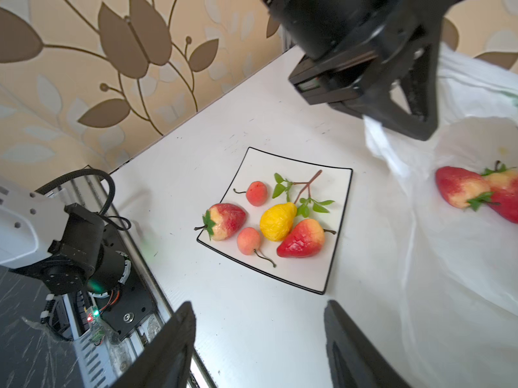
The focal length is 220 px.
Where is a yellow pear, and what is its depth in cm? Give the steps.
Pixel: (277, 220)
Edge pixels: (261, 216), (293, 225)
Apparent size = sqrt((293 - 261)^2 + (225 - 216)^2) = 33 px
Physical size: about 5.0 cm
Depth = focal length * physical size / apparent size = 220 * 5.0 / 33 = 33.3 cm
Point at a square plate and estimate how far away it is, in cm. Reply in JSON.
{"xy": [305, 275], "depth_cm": 32.5}
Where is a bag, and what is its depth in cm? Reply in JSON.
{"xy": [463, 268], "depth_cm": 30.2}
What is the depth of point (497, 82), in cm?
14.2
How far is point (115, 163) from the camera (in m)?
0.596
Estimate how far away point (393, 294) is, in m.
0.299
